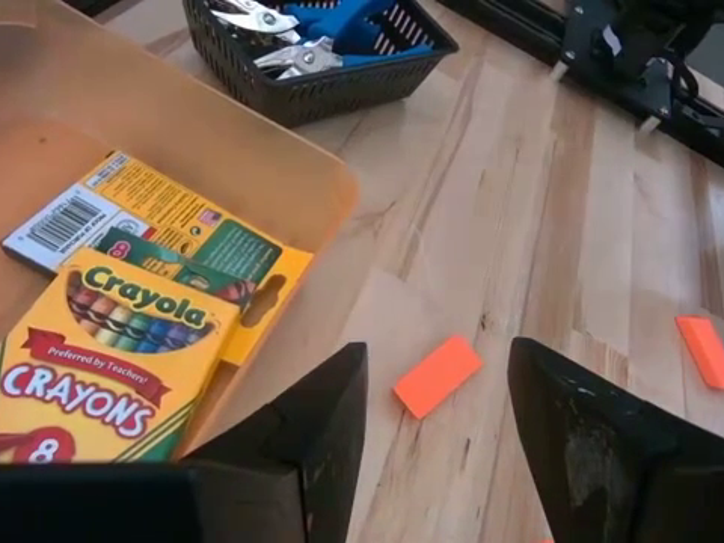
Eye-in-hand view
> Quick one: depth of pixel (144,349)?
19.9 centimetres
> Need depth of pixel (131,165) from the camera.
26.0 centimetres
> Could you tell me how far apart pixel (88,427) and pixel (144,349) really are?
3.4 centimetres
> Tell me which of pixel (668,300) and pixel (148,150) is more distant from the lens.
Pixel (668,300)
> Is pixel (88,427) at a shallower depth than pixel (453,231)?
Yes
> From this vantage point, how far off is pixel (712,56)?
264.0 centimetres
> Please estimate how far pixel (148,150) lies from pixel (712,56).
339.2 centimetres
